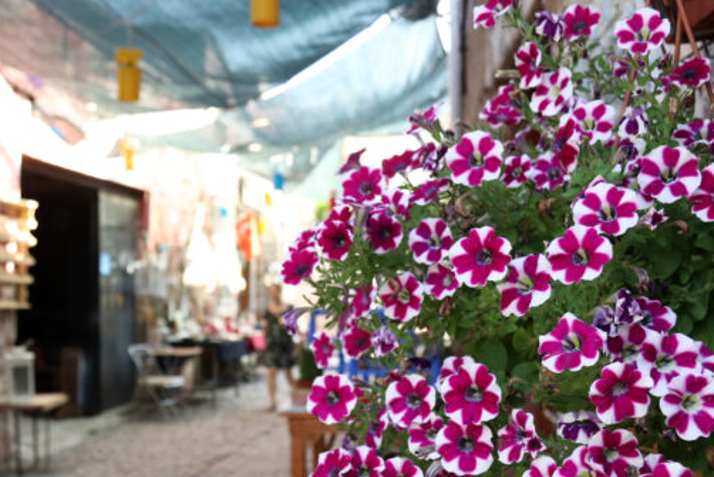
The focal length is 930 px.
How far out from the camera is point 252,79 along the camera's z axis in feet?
20.4

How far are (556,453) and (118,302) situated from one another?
1005 cm

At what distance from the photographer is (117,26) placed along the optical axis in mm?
5131

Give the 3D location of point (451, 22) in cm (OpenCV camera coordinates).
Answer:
(68, -155, 681)

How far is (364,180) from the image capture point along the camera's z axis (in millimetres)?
1406

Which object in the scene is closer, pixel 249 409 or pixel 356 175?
pixel 356 175

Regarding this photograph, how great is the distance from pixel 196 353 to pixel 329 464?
10.2 m

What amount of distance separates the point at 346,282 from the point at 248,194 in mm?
15644

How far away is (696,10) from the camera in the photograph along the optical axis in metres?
1.35

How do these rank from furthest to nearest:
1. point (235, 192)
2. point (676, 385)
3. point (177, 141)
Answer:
point (235, 192)
point (177, 141)
point (676, 385)

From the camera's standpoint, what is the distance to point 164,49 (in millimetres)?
5497

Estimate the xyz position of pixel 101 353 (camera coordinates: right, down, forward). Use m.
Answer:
(-2.81, 1.27, 10.07)

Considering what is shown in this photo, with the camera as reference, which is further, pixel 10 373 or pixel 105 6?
pixel 10 373

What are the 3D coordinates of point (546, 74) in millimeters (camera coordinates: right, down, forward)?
(274, -237, 1380)

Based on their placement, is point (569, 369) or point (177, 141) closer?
point (569, 369)

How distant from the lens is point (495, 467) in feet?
3.80

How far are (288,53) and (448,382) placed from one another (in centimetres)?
509

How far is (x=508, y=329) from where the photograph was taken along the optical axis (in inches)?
46.3

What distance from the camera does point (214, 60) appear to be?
5.79 m

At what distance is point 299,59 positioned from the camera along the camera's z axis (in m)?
6.12

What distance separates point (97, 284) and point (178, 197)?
2.73m

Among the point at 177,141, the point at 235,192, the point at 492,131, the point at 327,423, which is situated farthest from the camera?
the point at 235,192

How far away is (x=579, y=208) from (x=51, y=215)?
10242 millimetres
